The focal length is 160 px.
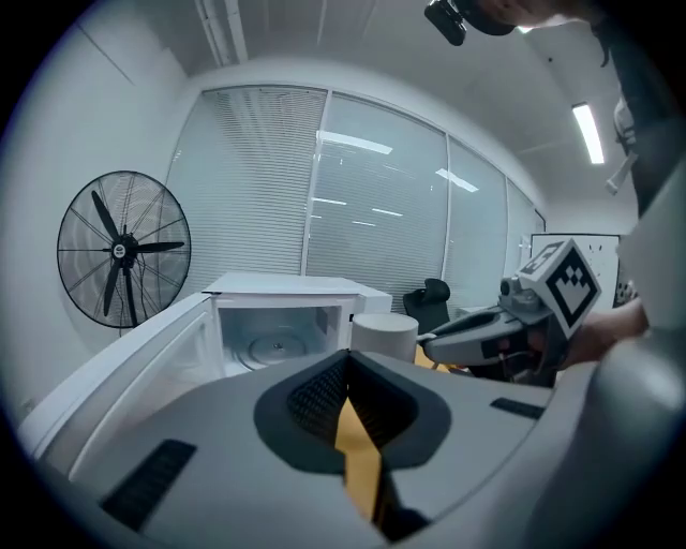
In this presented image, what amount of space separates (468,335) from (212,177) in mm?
1356

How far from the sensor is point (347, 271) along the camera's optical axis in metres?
1.047

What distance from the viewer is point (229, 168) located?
0.801m

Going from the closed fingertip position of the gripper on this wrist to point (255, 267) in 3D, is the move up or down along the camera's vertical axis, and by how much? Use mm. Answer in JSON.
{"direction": "up", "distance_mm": 91}

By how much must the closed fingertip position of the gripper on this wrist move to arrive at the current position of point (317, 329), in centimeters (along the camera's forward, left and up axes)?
(43.5, 10.3, -14.3)

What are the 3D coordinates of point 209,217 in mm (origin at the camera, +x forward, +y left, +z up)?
(811, 848, 356)

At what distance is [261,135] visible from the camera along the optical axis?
2.666 ft

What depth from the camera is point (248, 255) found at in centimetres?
89.6

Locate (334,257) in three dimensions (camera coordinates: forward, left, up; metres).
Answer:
(1.018, 0.062, 0.101)

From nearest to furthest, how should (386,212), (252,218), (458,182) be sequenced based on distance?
(252,218) → (386,212) → (458,182)

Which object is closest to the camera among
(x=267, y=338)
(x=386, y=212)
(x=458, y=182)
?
(x=267, y=338)

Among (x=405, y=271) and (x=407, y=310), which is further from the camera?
(x=405, y=271)

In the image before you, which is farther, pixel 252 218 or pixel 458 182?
pixel 458 182

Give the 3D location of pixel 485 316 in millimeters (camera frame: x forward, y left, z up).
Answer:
(155, -168, -52)

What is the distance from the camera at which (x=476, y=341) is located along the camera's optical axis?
0.392ft

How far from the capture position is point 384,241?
42.50 inches

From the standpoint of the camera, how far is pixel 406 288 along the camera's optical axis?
1165 millimetres

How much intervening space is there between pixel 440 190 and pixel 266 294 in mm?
1456

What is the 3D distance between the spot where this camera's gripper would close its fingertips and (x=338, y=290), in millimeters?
311

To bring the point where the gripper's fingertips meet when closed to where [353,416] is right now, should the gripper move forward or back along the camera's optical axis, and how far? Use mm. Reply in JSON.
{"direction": "forward", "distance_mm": 188}

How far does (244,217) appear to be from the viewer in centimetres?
86.6

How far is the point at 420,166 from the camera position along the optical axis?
1.078m

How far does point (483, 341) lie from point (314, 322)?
53.3 cm

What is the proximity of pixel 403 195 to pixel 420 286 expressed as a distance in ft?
2.302

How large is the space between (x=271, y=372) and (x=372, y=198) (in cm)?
112.9

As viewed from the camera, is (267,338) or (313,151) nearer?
(267,338)

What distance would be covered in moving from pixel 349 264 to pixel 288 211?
19.95 inches
